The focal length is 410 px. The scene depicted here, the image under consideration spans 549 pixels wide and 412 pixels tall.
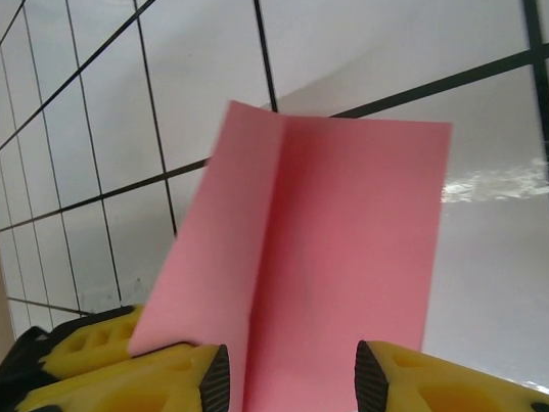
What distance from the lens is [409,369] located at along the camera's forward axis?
0.073 meters

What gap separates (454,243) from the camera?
130mm

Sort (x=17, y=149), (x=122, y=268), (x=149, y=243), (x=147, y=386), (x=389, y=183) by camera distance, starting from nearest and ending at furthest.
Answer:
(x=147, y=386)
(x=389, y=183)
(x=149, y=243)
(x=122, y=268)
(x=17, y=149)

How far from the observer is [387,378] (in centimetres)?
6.9

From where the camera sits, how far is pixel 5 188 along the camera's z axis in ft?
1.753

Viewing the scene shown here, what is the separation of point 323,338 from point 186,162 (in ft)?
0.406

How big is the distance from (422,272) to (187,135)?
14.8 centimetres

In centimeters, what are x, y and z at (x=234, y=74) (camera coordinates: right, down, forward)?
(-1.9, -6.3, 19.4)

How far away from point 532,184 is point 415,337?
0.215ft

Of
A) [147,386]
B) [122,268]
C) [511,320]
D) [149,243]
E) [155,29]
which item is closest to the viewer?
[147,386]

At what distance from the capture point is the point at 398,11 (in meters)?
0.134

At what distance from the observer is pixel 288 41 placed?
168 mm

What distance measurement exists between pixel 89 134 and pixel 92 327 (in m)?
0.201

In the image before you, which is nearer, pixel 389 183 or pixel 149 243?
pixel 389 183

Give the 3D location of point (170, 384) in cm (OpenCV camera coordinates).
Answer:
(-1.8, 3.1, 7.0)

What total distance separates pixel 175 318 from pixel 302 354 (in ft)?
0.227

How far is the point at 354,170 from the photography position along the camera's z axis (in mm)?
152

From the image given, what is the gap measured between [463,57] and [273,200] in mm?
96

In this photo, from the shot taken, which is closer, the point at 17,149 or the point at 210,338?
the point at 210,338

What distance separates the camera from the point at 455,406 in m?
0.069

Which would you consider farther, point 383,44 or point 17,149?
point 17,149

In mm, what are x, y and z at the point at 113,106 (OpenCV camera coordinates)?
(-112, -69, 286)

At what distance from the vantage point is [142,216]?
27.7 cm
